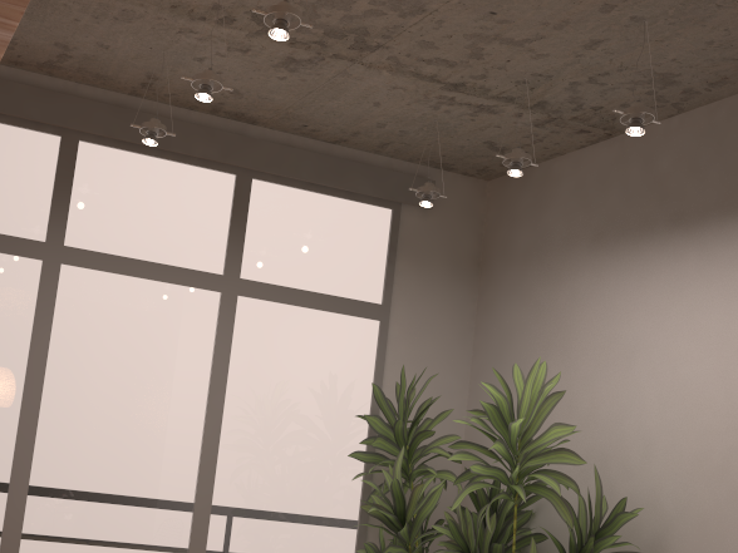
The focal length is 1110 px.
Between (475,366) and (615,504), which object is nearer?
(615,504)

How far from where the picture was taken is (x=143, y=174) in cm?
610

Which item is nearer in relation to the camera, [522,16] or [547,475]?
[522,16]

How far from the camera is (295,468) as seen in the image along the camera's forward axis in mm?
6313

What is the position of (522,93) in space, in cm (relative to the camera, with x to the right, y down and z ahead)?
(74, -89, 556)

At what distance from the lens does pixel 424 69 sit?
5.35m

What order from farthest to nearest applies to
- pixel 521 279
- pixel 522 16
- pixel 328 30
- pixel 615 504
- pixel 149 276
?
1. pixel 521 279
2. pixel 149 276
3. pixel 615 504
4. pixel 328 30
5. pixel 522 16

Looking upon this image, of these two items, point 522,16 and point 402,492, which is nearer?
point 522,16

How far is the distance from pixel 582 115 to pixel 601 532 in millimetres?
2099

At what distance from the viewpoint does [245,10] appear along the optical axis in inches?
191

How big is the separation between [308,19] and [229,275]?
184 centimetres

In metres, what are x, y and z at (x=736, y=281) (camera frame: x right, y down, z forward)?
(1.62, 0.03, 5.10)

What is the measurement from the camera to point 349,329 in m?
6.57

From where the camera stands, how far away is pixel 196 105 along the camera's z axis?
620 cm

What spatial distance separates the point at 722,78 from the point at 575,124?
3.06 feet

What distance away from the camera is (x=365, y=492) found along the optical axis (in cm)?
649

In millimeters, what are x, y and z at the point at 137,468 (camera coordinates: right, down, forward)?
(-1255, 1042, 5891)

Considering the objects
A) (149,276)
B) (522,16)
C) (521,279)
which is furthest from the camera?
(521,279)

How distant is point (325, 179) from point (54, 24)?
1.94 m

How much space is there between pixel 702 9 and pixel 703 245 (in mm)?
1252

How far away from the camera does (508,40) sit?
4938 mm

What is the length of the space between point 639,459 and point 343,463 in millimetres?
1778

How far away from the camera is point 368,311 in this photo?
663cm
